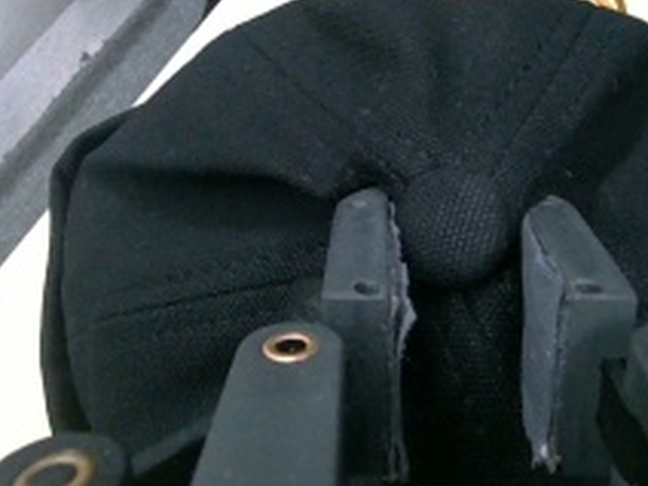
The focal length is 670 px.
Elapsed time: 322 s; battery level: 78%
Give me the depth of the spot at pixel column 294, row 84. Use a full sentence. The distance from the camera to the spot at pixel column 294, row 84 is 14.2 cm.
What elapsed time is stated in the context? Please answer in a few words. 322 s
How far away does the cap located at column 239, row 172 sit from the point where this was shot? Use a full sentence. The cap located at column 239, row 172 appears at a camera distance of 12.8 cm.
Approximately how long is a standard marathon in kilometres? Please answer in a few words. About 42 kilometres
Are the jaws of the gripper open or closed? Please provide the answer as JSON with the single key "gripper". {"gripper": "open"}
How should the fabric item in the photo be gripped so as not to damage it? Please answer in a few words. Gently, without pulling the stitching
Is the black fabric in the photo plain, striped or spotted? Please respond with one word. Plain
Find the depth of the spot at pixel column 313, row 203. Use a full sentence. The depth at the spot at pixel column 313, row 203 is 12.2 cm.
